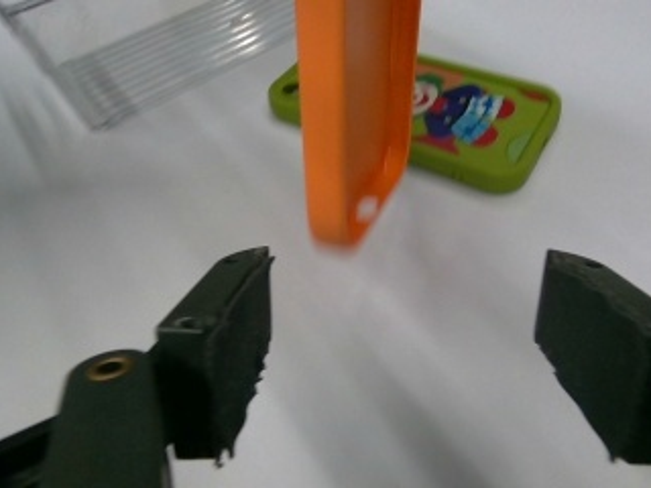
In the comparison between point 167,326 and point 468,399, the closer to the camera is point 167,326.
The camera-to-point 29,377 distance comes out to 18.7 cm.
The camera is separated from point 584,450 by 13.5 cm.
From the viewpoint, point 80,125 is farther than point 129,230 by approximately 6.1 cm.
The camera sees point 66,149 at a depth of 27.4 cm.
